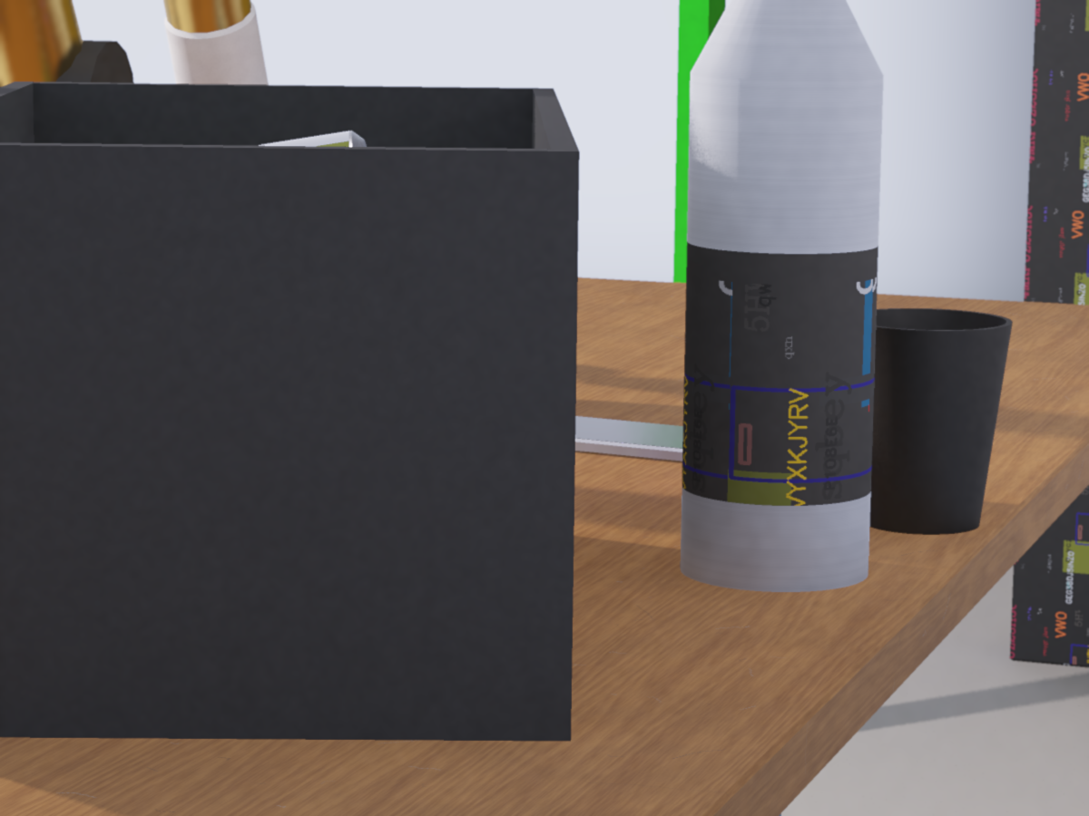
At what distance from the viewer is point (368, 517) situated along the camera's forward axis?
1.11m

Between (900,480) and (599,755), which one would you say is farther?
(900,480)

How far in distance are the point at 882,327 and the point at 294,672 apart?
0.47 meters

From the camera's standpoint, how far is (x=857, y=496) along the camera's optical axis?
4.567 ft

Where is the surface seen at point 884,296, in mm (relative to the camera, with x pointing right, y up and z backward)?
(273, 89, -2433)

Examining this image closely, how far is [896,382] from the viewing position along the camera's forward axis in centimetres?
149.5

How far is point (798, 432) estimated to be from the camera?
1.37m

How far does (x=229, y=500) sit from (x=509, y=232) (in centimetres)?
14.2

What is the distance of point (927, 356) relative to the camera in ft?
4.88

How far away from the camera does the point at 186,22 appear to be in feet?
6.37

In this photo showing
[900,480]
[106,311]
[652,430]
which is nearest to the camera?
[106,311]

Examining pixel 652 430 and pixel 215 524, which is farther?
pixel 652 430

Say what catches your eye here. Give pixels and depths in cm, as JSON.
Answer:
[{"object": "cup", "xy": [934, 417], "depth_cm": 149.5}]

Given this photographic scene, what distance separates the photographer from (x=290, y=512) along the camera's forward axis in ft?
3.66

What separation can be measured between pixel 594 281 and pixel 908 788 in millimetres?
1374

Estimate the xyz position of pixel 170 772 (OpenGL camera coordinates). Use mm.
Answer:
(-134, -130, -1084)

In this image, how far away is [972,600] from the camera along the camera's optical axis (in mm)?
1475

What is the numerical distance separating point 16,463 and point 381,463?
0.437ft
